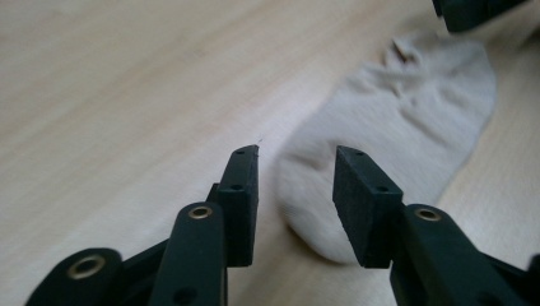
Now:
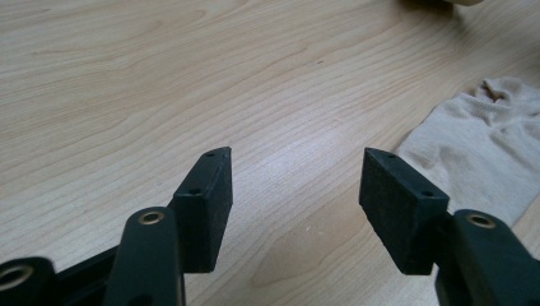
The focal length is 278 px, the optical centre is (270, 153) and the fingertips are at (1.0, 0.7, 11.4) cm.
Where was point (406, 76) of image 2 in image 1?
[305, 50]
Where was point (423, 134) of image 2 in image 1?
[316, 127]
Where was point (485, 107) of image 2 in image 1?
[392, 77]
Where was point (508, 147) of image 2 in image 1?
[419, 122]
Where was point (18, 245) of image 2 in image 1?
out of view
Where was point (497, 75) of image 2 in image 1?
[404, 29]
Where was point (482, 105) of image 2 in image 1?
[387, 74]
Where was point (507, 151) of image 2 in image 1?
[419, 127]
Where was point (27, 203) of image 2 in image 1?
out of view
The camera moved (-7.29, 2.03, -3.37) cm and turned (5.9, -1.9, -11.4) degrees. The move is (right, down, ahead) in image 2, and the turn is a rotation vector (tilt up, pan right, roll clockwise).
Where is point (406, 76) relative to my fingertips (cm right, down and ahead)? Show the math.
Match in image 1: (305, 50)
Lens distortion: small
Corrected for the turn = (305, 50) rotated by (-5.9, 1.9, 11.4) degrees = (330, 90)
Shift in x = 330 − 406 = -76 px
Pixels from centre = 330 − 270 = 60 px
Depth = (focal length × move right − pixels from centre × move ahead) ÷ shift = (278 × (-7.29) − 60 × (-3.37)) ÷ (-76) = (-2026.62 − (-202.2)) ÷ (-76) = -1824.42 ÷ (-76) = 24.0 cm
Right of the camera ≈ 12.0 cm
Down from the camera ≈ -6.7 cm
From the fingertips = (right, down, depth) − fingertips = (12.0, -6.7, 24.0) − (1.0, 0.7, 11.4) = (11.0, -7.4, 12.6) cm
Between the fingers? no
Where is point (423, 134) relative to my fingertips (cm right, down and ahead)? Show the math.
Match in image 1: (316, 127)
Lens distortion: small
Corrected for the turn = (316, 127) rotated by (-5.9, 1.9, 11.4) degrees = (327, 166)
Shift in x = 327 − 423 = -96 px
Pixels from centre = 327 − 270 = 57 px
Depth = (focal length × move right − pixels from centre × move ahead) ÷ shift = (278 × (-7.29) − 57 × (-3.37)) ÷ (-96) = (-2026.62 − (-192.09)) ÷ (-96) = -1834.53 ÷ (-96) = 19.1 cm
Right of the camera = (x − centre x) × depth ÷ focal length = (423 − 270) × 19.1 ÷ 278 = 10.5 cm
Down from the camera = (y − centre y) × depth ÷ focal length = (134 − 153) × 19.1 ÷ 278 = -1.3 cm
From the fingertips = (right, down, depth) − fingertips = (10.5, -1.3, 19.1) − (1.0, 0.7, 11.4) = (9.5, -2.0, 7.7) cm
Between the fingers? no
